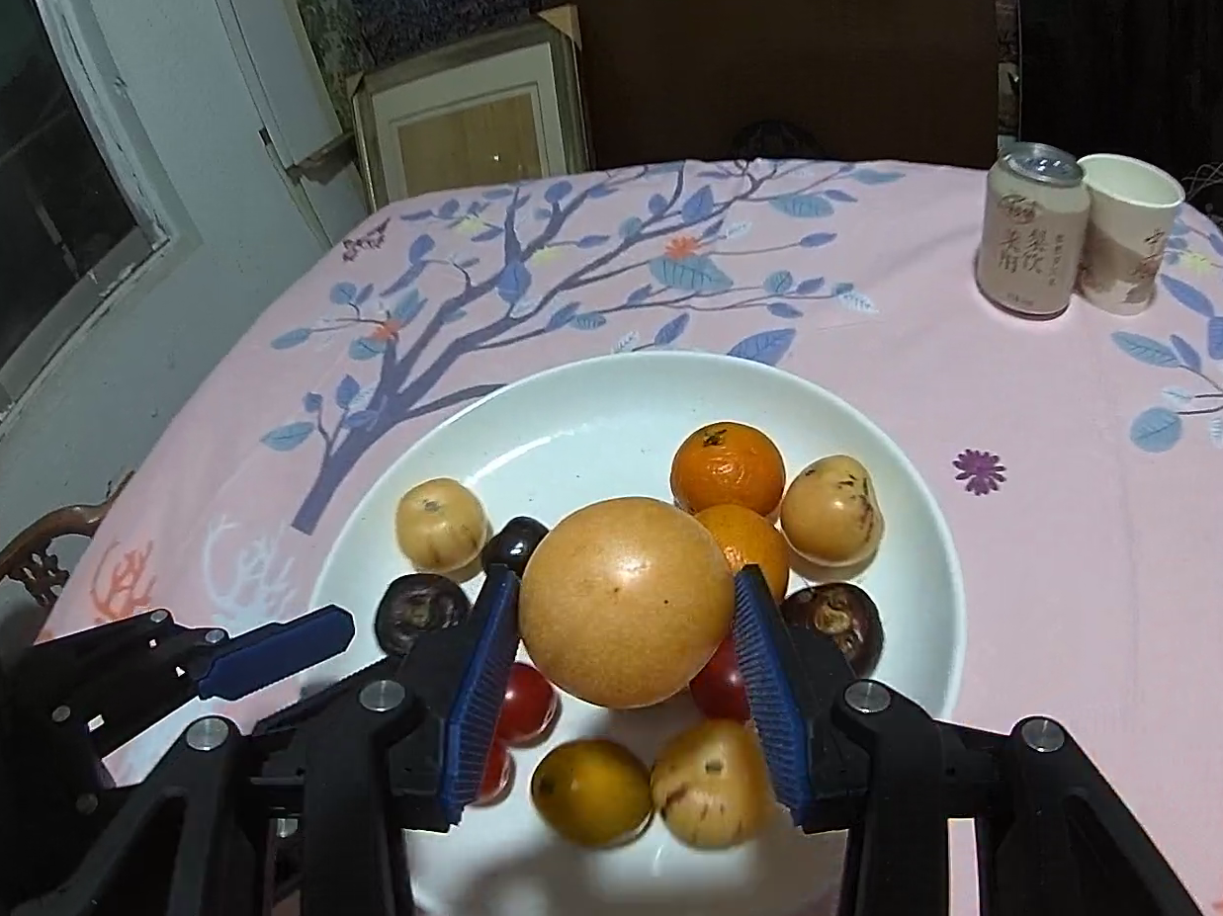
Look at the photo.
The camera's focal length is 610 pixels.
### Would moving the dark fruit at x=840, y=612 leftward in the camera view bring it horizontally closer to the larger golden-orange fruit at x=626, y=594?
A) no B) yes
B

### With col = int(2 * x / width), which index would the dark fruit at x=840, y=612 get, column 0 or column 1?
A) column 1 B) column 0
A

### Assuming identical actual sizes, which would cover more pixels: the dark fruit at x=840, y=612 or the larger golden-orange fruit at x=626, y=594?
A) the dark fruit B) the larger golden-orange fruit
B

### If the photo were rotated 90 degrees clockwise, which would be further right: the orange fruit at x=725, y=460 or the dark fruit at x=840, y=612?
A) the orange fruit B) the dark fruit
A

